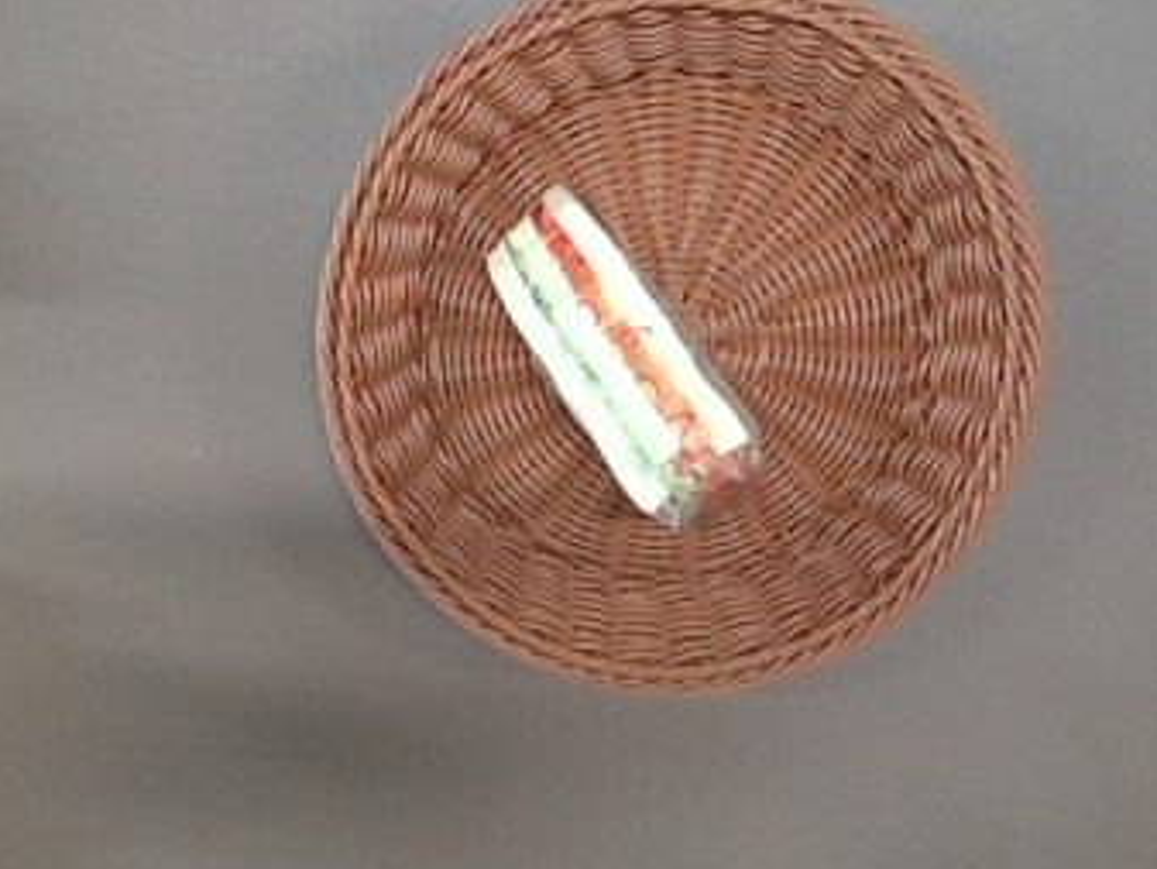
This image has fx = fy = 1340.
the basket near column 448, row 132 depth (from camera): 0.538 m
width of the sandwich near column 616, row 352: 0.050 m
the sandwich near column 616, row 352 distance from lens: 0.502 m
